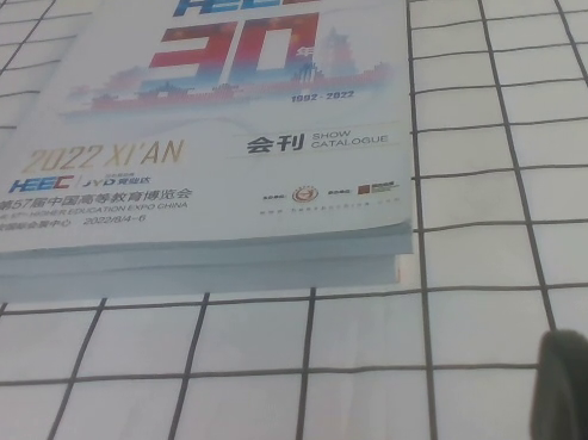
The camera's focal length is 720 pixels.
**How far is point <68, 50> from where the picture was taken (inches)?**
Looks like 20.7 inches.

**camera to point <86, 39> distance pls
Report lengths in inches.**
Roughly 20.8 inches from the viewpoint.

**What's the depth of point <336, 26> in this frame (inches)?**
Approximately 18.6 inches.

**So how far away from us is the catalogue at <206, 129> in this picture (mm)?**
I'd estimate 407 millimeters.

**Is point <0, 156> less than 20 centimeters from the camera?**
no

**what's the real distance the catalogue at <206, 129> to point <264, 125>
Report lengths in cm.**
It comes to 3.3 centimeters.

